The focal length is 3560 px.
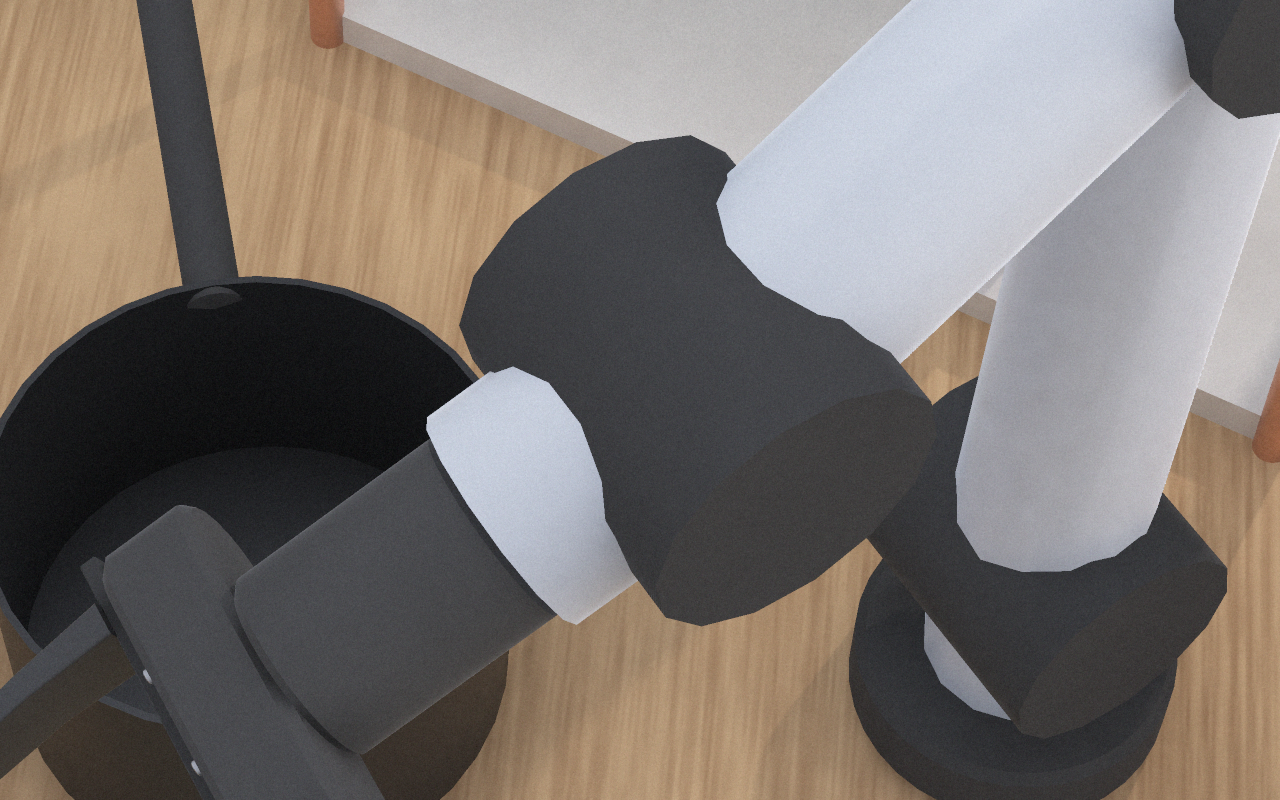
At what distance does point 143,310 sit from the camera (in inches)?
53.78

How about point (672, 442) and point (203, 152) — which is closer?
point (672, 442)

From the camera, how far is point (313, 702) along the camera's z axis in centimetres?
101.3

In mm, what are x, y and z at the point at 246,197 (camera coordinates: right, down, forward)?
(-170, -87, 1537)

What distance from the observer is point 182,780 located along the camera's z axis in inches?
51.11

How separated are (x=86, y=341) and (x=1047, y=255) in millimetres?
401

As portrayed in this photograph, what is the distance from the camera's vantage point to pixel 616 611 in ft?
4.686

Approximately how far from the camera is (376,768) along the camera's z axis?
1314 mm

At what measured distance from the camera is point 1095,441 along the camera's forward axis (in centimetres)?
120.9

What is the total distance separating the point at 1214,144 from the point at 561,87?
52.3 centimetres

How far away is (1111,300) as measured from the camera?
1.145 metres

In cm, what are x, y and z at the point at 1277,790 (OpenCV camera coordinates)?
(25.0, 15.3, 139.4)

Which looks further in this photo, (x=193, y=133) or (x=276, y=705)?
(x=193, y=133)

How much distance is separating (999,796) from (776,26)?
0.391 metres

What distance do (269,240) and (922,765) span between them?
1.225ft

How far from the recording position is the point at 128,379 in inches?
54.88

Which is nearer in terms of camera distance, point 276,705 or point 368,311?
point 276,705

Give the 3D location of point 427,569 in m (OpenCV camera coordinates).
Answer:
(-0.060, 0.048, 1.007)

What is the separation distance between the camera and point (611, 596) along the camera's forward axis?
3.380 feet

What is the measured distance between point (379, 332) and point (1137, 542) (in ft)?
1.007

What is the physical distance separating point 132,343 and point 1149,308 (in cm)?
42.9
